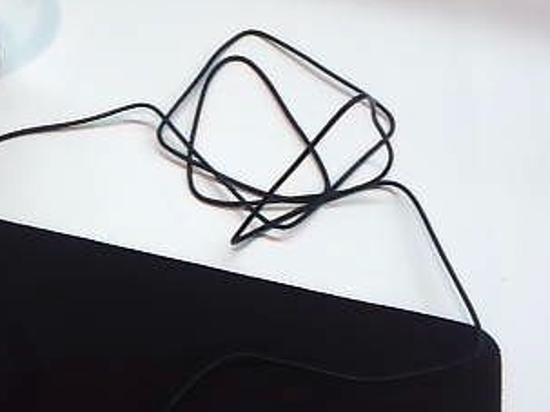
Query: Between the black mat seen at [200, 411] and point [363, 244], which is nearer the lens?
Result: The black mat seen at [200, 411] is closer.
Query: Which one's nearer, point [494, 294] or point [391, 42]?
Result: I'd say point [494, 294].
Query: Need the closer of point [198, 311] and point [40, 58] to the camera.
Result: Point [198, 311], by the look of it.
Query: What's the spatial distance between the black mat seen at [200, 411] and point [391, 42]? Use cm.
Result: roughly 27.2 centimeters
